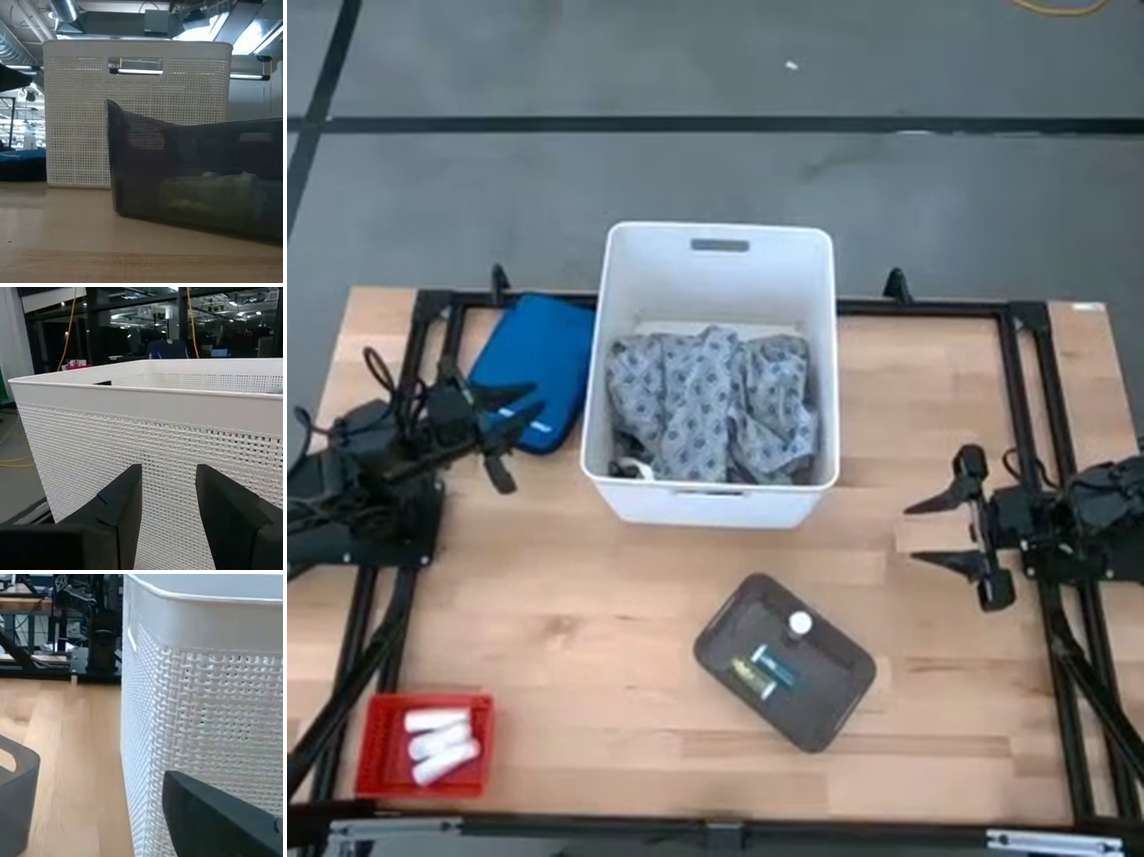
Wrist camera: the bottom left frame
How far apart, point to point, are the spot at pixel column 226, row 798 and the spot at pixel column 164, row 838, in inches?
6.5 inches.
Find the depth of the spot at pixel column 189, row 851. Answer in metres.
0.096 metres.
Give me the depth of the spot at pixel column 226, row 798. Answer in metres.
0.092 metres.
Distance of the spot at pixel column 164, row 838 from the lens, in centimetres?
24.7 centimetres.
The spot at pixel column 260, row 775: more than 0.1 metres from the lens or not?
Yes.
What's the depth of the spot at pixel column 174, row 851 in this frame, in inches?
9.9 inches.
